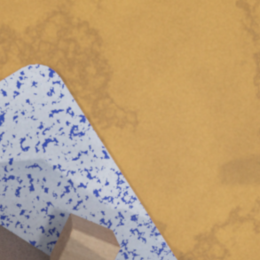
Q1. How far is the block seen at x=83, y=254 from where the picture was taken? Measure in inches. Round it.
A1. 9 inches.

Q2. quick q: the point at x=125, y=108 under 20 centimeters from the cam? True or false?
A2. False.

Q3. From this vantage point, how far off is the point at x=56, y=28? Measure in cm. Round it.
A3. 26 centimeters.

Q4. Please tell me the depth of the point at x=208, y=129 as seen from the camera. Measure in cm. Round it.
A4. 28 centimeters.

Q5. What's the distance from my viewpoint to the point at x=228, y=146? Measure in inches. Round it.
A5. 11 inches.

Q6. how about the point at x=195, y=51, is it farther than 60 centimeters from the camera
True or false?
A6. False.

